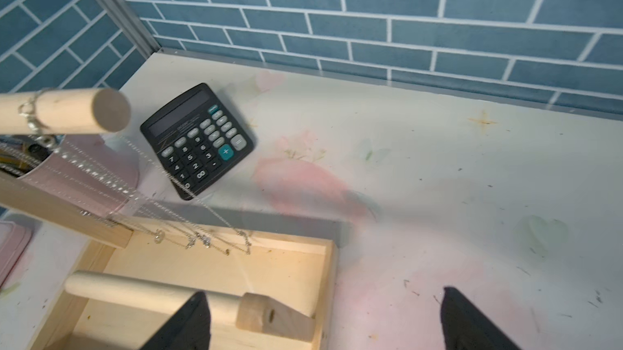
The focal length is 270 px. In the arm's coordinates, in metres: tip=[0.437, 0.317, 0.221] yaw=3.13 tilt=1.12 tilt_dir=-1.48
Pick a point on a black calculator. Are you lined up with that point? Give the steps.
Black calculator: at (198, 141)
Spot straight below the gripper: (364, 342)
Offset right in the image ≈ -0.220 m
Offset up in the image ≈ 0.229 m
Image right, in the arm's axes = (cos(yaw), sin(yaw)) = (cos(3.13), sin(3.13)) = (-1.000, 0.012)
Image up, in the arm's axes = (-sin(yaw), cos(yaw)) = (-0.012, -1.000)
Move = offset right × image right + offset up × image up = -0.220 × (-1.000, 0.012) + 0.229 × (-0.012, -1.000) = (0.217, -0.232) m
New position = tip + move = (0.437, 0.317) + (0.217, -0.232) = (0.654, 0.085) m
Length of the move = √(0.217² + (-0.232)²) = 0.318 m
Lined up (within 0.02 m)? 0.318 ≥ 0.02, so no
